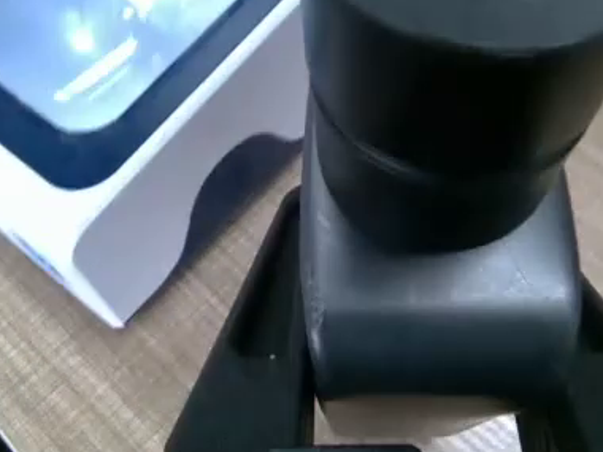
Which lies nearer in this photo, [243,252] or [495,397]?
[495,397]

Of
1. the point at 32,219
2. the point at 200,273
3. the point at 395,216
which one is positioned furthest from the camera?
the point at 200,273

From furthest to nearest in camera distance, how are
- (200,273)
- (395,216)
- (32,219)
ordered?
(200,273) > (32,219) > (395,216)

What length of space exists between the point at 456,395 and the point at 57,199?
0.367 feet

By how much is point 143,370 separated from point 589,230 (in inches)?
6.62

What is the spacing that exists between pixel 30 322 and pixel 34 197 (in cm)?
6.3

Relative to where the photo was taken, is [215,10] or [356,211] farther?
[215,10]

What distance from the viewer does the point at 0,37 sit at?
16.1 centimetres

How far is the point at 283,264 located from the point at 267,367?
0.98 inches

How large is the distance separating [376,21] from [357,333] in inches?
1.70

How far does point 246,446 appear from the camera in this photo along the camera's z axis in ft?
0.234

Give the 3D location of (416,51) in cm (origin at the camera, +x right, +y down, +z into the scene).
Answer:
(1.0, -1.5, 4.3)

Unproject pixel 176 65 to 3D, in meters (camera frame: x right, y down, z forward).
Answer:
(-0.035, -0.046, 0.152)

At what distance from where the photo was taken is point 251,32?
0.155m

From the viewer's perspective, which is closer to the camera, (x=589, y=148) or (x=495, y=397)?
(x=495, y=397)

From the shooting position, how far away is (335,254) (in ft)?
0.241

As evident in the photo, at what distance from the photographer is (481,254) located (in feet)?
0.234

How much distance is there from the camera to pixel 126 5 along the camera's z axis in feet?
0.536

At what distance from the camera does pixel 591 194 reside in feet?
0.634

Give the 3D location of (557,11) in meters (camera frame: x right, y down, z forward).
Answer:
(0.022, -0.018, 0.042)

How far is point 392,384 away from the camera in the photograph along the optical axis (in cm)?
7.5

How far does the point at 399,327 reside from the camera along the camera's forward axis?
7.1 centimetres
